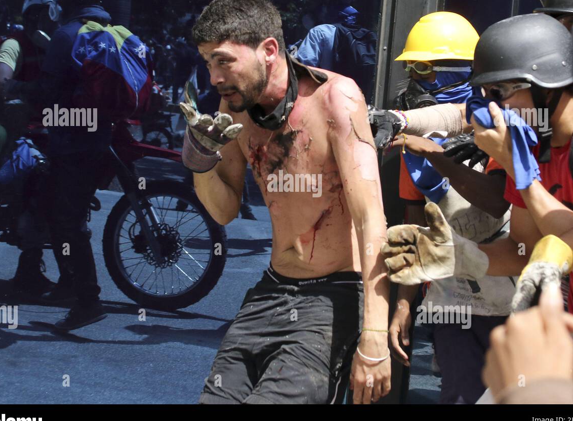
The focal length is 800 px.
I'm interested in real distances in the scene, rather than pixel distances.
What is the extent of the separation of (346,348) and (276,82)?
979mm

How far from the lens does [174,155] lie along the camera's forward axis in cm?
395

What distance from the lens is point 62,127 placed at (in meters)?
3.83

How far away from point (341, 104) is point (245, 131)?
413 mm

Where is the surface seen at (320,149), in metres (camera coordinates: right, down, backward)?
(0.12, -0.22, -2.83)

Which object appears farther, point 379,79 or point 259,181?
point 379,79

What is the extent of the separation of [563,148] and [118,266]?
2293 millimetres

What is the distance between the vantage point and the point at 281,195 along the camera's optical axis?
2.92m

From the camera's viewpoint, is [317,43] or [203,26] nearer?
[203,26]

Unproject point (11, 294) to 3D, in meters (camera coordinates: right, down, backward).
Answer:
(-1.34, 0.41, -3.89)

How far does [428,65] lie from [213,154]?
1.20m

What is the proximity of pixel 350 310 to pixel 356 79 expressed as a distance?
1437 millimetres

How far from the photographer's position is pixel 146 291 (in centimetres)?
398

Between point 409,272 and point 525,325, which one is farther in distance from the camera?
point 409,272

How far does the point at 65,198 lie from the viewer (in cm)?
392

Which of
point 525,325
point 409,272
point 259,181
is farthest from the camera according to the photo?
point 259,181

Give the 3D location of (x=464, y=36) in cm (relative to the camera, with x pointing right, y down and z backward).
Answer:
(80, -78, -358)

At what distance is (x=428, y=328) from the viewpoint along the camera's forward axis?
4.46 meters

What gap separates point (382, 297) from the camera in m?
2.63

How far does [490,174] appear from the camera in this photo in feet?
9.94

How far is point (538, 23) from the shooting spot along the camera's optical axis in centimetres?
267

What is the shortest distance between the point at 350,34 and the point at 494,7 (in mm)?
1180

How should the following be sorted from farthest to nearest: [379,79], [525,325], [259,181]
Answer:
[379,79], [259,181], [525,325]
